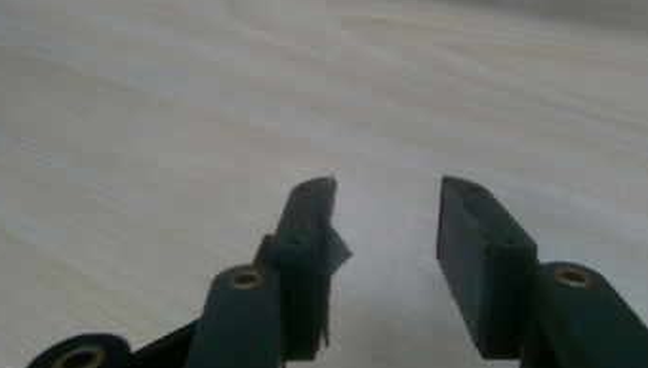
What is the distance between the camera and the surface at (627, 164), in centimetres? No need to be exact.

Approx. 14 centimetres

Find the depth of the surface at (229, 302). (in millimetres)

Approx. 62 millimetres

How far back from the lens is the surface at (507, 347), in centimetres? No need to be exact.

Approx. 8 centimetres

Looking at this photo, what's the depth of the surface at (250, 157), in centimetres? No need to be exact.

Approx. 17 centimetres

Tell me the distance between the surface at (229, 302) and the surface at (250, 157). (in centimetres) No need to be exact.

Approx. 11 centimetres

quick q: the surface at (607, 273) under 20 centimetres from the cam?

Yes

